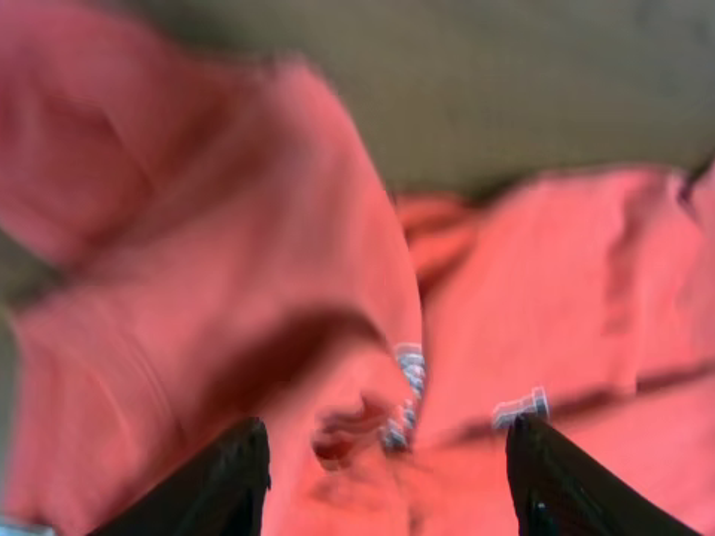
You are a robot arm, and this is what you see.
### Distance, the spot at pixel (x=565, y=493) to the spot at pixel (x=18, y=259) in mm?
216

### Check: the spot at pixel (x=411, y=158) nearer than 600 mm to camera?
Yep

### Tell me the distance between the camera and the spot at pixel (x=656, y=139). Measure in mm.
396

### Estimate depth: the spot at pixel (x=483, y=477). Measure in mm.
276

